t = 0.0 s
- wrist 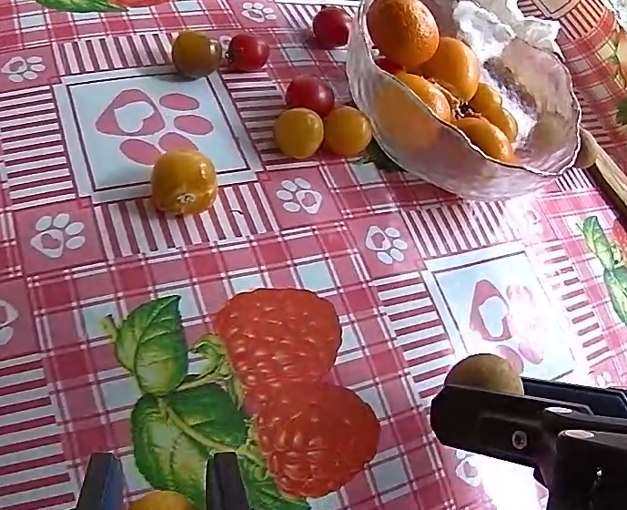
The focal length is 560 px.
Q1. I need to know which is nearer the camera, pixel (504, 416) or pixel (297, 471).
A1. Pixel (504, 416)

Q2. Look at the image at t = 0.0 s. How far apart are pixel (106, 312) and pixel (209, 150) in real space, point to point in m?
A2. Around 0.084 metres

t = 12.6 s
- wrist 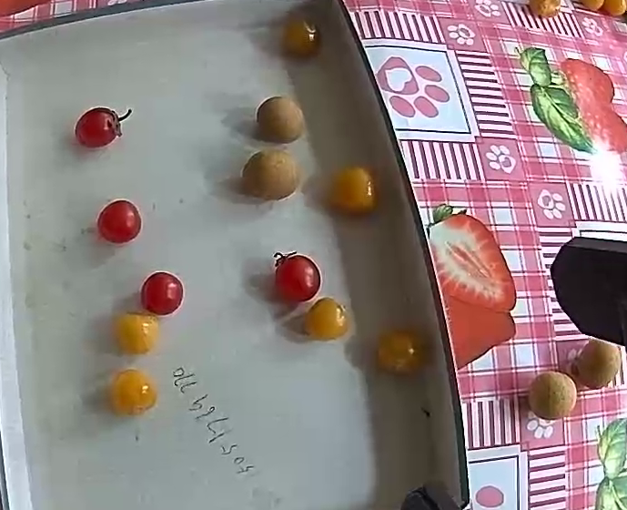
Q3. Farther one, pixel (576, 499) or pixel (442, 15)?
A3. Pixel (442, 15)

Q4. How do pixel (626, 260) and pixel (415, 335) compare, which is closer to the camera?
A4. Pixel (626, 260)

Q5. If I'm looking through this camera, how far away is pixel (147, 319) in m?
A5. Around 0.247 metres

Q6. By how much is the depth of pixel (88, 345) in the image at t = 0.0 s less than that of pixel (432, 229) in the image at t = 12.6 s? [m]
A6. 0.135 metres

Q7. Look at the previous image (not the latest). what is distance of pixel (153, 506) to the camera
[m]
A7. Around 0.096 metres

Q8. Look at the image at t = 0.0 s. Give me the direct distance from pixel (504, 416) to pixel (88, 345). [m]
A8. Around 0.130 metres

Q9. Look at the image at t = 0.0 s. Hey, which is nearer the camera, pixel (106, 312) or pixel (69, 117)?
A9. Pixel (106, 312)

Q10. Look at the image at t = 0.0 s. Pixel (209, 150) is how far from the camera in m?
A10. Around 0.226 metres

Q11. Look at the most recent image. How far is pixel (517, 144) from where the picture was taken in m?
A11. Around 0.330 metres

